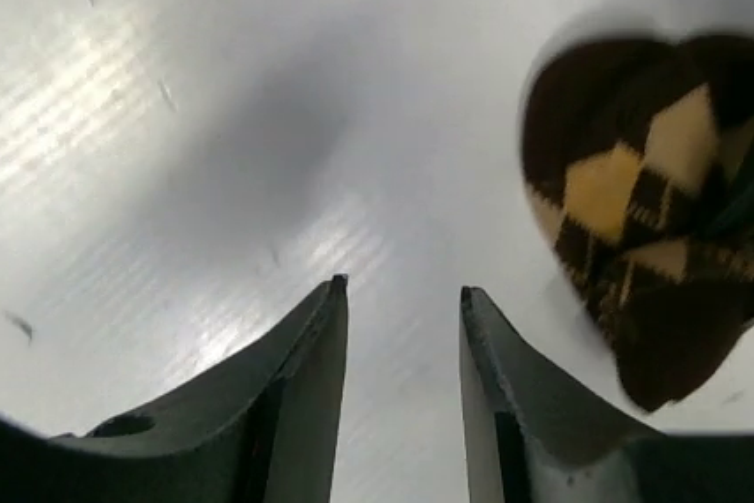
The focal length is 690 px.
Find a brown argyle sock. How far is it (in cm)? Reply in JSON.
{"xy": [638, 124], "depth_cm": 24.5}
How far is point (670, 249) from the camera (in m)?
0.246
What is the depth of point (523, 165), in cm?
25.8
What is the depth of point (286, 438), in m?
0.082
